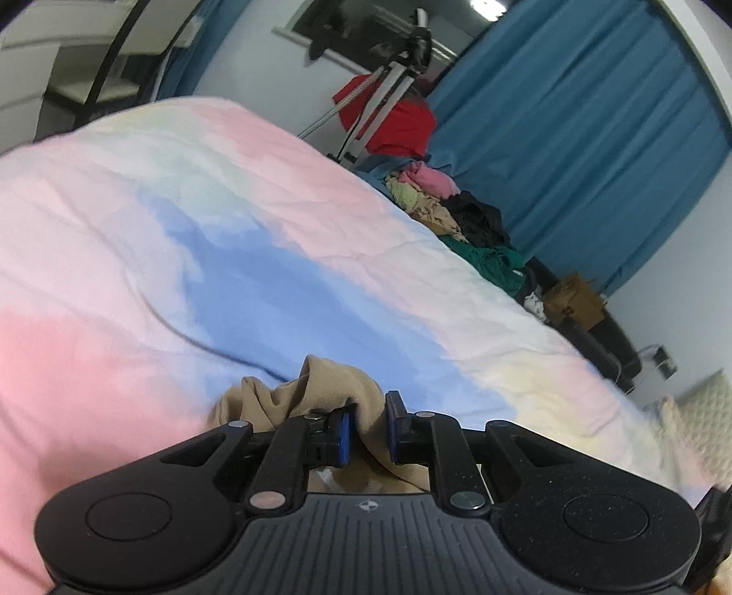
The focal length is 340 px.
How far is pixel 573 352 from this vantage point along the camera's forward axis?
2.408 ft

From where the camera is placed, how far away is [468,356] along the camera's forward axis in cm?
42.0

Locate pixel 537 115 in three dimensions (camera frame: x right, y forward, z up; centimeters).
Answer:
(80.3, 126.7, 97.4)

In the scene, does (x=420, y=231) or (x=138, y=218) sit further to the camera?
(x=420, y=231)

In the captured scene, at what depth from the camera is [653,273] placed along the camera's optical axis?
60.38 inches

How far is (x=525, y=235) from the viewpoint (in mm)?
1647

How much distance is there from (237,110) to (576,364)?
0.870 metres

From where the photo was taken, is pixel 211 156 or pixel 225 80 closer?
pixel 211 156

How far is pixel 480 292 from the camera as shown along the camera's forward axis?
601 mm

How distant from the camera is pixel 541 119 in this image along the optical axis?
127.8cm

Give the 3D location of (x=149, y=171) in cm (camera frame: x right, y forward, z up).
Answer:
(-21.3, 25.8, 14.4)

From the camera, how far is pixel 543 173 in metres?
1.448

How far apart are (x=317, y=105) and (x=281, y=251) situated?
139.7 cm

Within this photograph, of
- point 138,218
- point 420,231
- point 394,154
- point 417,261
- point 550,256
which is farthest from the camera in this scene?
point 550,256

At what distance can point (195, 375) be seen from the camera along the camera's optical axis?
186 millimetres

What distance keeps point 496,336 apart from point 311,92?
4.681 feet

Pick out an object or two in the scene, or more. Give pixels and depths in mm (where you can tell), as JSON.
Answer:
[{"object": "pastel bedspread", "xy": [229, 229], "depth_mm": 294}, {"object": "tan garment", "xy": [320, 388]}]

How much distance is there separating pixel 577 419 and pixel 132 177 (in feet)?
2.453
